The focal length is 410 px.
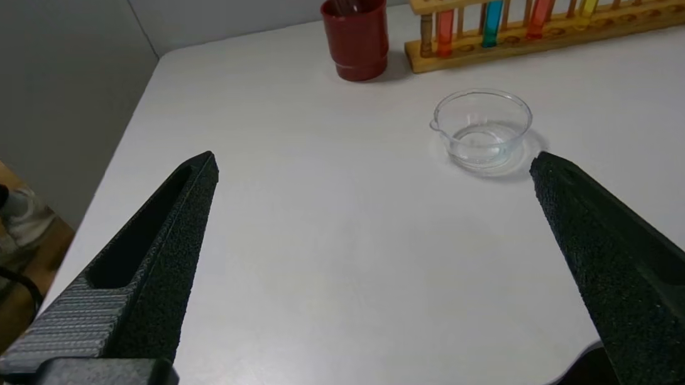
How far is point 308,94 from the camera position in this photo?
0.514m

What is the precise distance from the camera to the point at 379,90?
495 millimetres

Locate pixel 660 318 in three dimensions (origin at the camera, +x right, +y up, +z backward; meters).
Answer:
(0.056, -0.022, -0.072)

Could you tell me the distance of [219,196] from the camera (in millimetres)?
415

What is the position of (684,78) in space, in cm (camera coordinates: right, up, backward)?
(36.3, 12.1, -42.2)

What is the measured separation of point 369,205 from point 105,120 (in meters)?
0.678

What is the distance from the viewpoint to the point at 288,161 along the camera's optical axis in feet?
1.421

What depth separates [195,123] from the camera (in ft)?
1.682

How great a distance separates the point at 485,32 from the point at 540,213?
0.868ft

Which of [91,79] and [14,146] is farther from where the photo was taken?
[14,146]

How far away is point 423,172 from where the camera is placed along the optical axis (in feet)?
1.278

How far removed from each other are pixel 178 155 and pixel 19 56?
47.2 cm

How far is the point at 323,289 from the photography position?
1.053 feet

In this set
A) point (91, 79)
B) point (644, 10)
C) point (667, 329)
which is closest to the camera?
point (667, 329)

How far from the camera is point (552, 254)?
12.15 inches

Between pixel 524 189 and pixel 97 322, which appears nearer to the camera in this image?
pixel 97 322

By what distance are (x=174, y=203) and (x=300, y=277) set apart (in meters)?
0.243

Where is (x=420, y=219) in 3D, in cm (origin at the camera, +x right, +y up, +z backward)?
(6.8, -2.3, -35.2)

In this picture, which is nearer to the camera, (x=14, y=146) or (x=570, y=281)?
(x=570, y=281)

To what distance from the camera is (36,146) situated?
0.842 meters

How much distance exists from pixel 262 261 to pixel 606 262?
0.962 feet

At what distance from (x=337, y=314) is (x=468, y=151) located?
195 millimetres

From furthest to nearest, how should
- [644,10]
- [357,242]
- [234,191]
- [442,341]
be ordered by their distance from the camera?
[644,10], [234,191], [357,242], [442,341]
